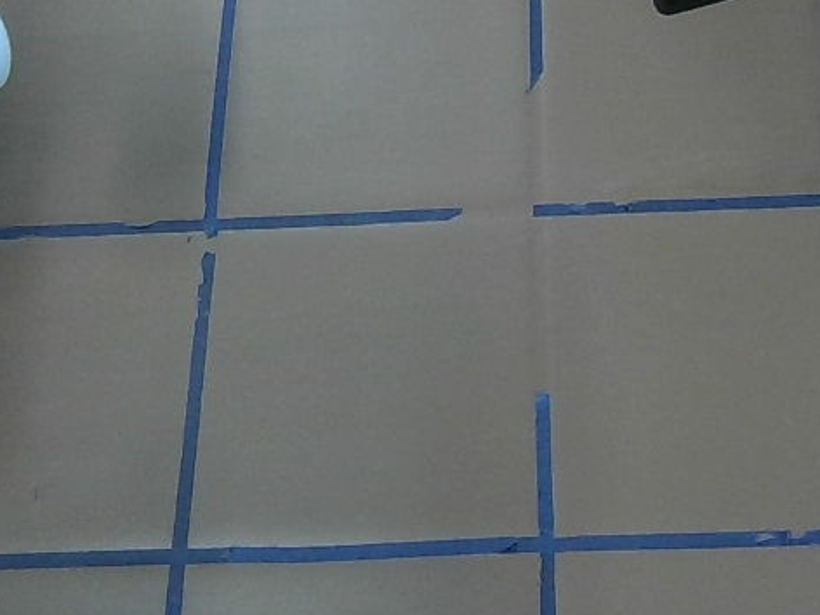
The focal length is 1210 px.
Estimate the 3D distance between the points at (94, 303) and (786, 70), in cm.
53.8
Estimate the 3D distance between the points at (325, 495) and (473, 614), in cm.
12.4
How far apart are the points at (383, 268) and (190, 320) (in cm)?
14.2
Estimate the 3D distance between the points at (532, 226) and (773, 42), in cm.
24.1
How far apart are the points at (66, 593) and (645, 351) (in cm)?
41.3
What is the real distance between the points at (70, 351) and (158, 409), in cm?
8.4
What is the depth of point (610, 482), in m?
0.798
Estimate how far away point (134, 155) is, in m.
0.921
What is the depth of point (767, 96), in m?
0.911
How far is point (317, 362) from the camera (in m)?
0.843
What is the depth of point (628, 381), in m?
0.830
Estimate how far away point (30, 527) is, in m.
0.805
